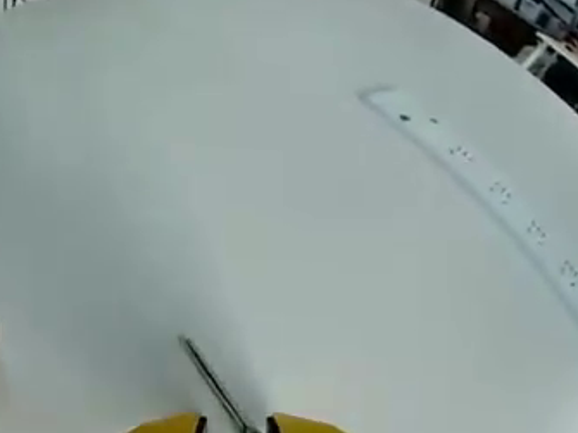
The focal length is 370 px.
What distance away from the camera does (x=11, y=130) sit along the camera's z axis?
0.19 m

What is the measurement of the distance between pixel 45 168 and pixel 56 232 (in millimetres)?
50

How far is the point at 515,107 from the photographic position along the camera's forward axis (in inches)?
16.28

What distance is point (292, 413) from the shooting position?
0.405 ft

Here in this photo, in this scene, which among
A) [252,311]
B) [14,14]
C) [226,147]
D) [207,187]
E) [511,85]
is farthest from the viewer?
[511,85]

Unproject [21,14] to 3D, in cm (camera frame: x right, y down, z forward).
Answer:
(-32.4, -28.0, 32.7)

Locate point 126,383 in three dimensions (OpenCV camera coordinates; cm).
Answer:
(-5.8, 6.2, 11.5)

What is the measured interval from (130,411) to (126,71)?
0.24 meters

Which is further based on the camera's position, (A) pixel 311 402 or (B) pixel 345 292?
(B) pixel 345 292

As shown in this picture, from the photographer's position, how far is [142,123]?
0.691 ft

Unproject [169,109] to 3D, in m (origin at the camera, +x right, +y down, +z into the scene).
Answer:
(-0.075, -0.072, 0.225)

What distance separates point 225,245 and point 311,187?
6.4cm

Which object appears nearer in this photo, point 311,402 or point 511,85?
point 311,402

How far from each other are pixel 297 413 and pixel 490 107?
402mm

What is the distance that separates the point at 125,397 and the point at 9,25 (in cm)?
45.3

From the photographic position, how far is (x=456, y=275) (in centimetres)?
18.9

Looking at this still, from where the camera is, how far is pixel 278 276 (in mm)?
161

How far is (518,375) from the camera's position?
15.7cm

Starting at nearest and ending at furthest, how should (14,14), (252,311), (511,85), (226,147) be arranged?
(252,311), (226,147), (14,14), (511,85)

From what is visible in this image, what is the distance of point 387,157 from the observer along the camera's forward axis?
241 millimetres

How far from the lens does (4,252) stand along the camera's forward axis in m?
0.13

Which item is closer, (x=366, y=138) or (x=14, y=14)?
(x=366, y=138)

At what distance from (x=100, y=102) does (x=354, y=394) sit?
0.23m
